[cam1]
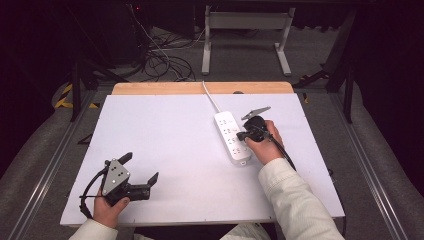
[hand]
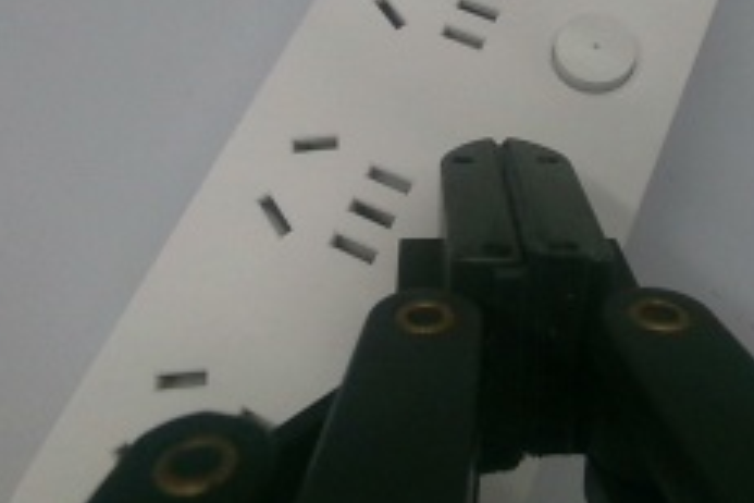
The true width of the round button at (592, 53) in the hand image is 1.4 centimeters.
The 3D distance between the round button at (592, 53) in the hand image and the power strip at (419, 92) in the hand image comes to 3.0 centimeters.
